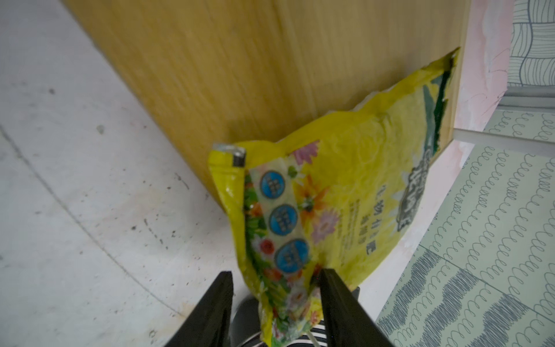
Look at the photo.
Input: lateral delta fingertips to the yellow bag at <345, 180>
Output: Right 2.6 cm.
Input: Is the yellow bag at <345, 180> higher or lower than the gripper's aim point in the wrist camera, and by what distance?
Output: Up 5.2 cm.
